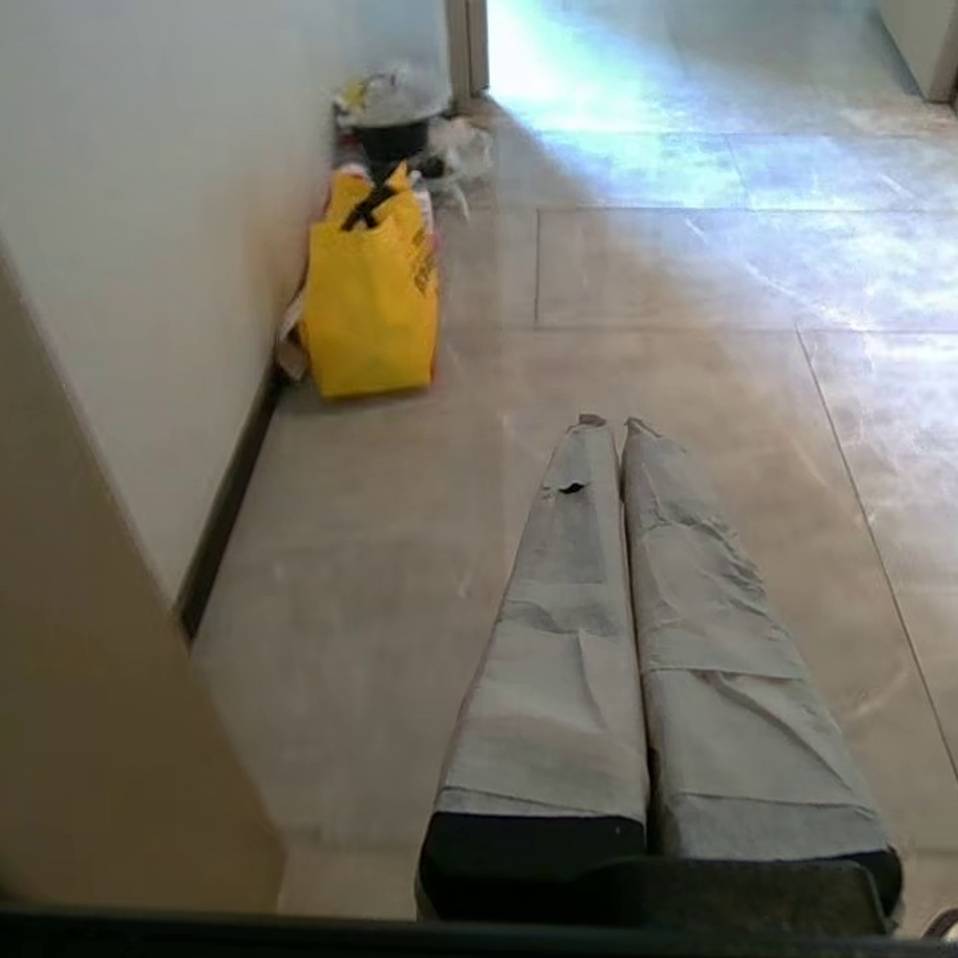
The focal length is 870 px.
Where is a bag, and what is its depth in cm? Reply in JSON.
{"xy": [370, 301], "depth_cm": 110.2}
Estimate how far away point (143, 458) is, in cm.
84.4
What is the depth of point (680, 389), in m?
1.239
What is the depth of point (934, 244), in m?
1.553
